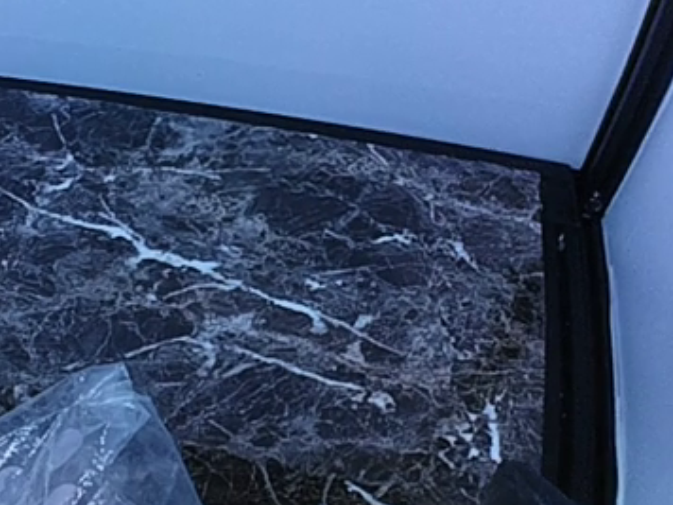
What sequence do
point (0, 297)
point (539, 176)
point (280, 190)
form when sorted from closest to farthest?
1. point (0, 297)
2. point (280, 190)
3. point (539, 176)

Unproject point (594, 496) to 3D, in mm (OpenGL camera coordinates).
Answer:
(169, -157, -380)

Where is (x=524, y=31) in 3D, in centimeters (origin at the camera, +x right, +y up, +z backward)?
(14.5, 15.9, -45.3)

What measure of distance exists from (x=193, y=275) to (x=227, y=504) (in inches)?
6.19

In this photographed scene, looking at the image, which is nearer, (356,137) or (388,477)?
(388,477)

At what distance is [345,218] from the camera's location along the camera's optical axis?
18.42 inches

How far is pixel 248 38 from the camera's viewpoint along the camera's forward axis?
1.619ft

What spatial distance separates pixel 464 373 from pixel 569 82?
24.4 centimetres

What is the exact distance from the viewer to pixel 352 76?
0.51 m

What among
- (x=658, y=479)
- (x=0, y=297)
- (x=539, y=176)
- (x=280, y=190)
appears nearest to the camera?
(x=658, y=479)

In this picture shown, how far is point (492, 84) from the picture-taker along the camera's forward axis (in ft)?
1.62

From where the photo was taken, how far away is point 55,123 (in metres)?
0.50

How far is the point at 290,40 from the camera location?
490 millimetres

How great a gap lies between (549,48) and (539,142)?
0.311 ft

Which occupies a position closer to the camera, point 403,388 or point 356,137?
point 403,388

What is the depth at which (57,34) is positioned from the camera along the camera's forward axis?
0.51 metres

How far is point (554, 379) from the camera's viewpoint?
413 mm

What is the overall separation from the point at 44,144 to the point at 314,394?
0.989ft

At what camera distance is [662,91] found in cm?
43.8

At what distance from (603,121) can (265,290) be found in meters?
0.31

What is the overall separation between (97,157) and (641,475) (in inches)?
18.03

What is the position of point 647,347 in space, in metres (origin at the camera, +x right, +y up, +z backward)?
(0.216, -0.069, -0.415)

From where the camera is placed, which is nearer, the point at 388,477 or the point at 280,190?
the point at 388,477
